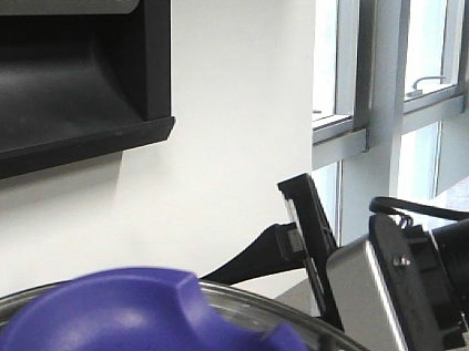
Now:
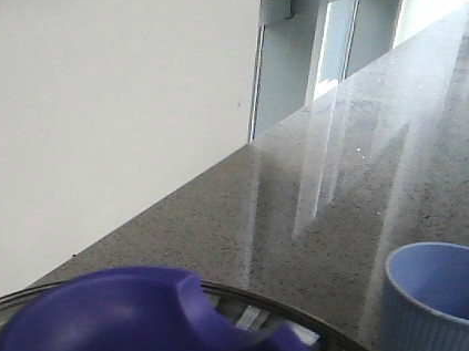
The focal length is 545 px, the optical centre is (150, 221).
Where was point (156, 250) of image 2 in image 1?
out of view
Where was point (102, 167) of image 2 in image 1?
hidden
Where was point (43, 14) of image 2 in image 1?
[143, 204]
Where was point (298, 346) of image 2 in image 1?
on the gripper
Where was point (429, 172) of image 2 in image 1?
out of view
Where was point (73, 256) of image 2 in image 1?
out of view
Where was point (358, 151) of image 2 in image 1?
hidden
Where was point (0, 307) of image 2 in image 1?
moved
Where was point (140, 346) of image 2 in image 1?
moved
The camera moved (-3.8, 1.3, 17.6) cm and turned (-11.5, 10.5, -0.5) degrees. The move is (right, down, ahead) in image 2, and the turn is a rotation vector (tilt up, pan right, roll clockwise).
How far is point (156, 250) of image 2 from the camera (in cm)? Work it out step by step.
Match in image 1: out of view, so can't triangulate
Depth by eye ≈ 53.5 cm
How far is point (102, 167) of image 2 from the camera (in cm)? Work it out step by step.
Match in image 1: hidden, so can't triangulate
Depth by eye ≈ 52.8 cm
